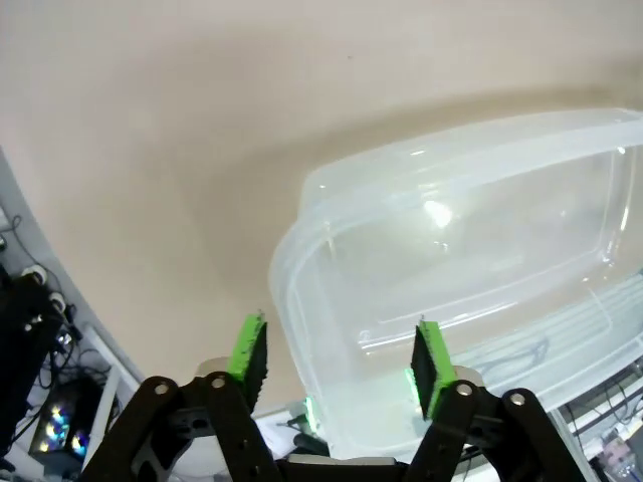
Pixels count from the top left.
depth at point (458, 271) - 264 millimeters
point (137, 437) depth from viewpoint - 78 millimeters
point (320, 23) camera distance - 175 millimeters
